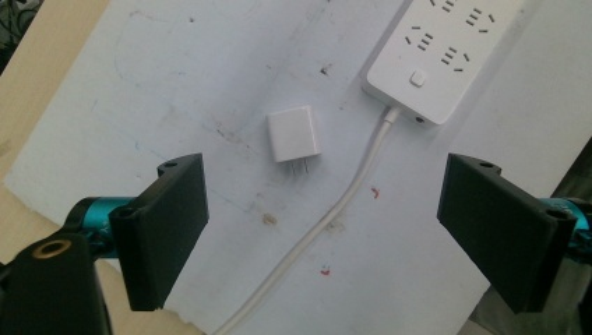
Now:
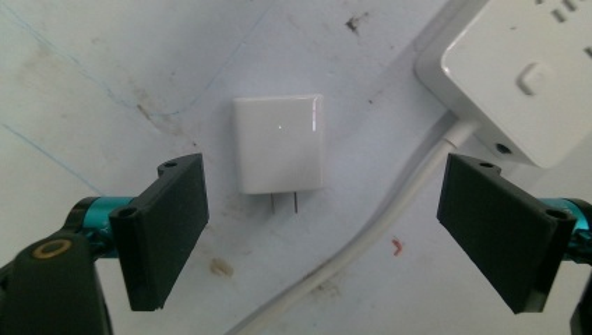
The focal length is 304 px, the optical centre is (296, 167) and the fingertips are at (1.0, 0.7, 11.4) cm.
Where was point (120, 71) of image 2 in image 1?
[208, 114]
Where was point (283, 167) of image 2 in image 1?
[295, 145]
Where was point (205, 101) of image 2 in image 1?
[252, 122]
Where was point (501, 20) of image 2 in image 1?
[392, 54]
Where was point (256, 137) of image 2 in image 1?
[279, 132]
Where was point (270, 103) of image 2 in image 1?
[284, 114]
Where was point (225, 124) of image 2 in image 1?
[264, 132]
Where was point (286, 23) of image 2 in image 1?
[290, 76]
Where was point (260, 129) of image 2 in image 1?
[281, 127]
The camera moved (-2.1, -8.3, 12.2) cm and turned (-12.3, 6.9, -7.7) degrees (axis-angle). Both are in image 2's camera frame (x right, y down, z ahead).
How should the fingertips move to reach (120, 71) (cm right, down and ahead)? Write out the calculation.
Match in image 1: (208, 114)
Lens distortion: small
Corrected for the turn = (208, 114) rotated by (12.3, -6.9, 7.7) degrees = (172, 23)
Parallax in x = 172 - 120 = 52 px
Pixels from centre = 172 - 296 = -124 px
Depth = (focal length * move right - pixels from centre * move ahead) / parallax = (304 * (-2.1) - (-124) * 12.2) / 52 = (-638.4 - (-1512.8)) / 52 = 874.4 / 52 = 16.8 cm
Right of the camera = (x - centre x) * depth / focal length = (120 - 296) * 16.8 / 304 = -9.7 cm
Down from the camera = (y - centre y) * depth / focal length = (71 - 167) * 16.8 / 304 = -5.3 cm
From the fingertips = (right, down, depth) - fingertips = (-9.7, -5.3, 16.8) - (1.0, 0.7, 11.4) = (-10.7, -6.0, 5.4) cm
Between the fingers? no
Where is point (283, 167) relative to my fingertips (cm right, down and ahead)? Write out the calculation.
Match in image 1: (295, 145)
Lens distortion: small
Corrected for the turn = (295, 145) rotated by (12.3, -6.9, 7.7) degrees = (265, 75)
Parallax in y = 75 - 167 = -92 px
Pixels from centre = 75 - 167 = -92 px
Depth = (focal length * move down - pixels from centre * move ahead) / parallax = (304 * (-8.3) - (-92) * 12.2) / (-92) = (-2523.2 - (-1122.4)) / (-92) = -1400.8 / (-92) = 15.2 cm
Right of the camera = (x - centre x) * depth / focal length = (283 - 296) * 15.2 / 304 = -0.7 cm
Down from the camera = (y - centre y) * depth / focal length = (167 - 167) * 15.2 / 304 = 0.0 cm
From the fingertips = (right, down, depth) - fingertips = (-0.7, 0.0, 15.2) - (1.0, 0.7, 11.4) = (-1.7, -0.7, 3.8) cm
Between the fingers? no
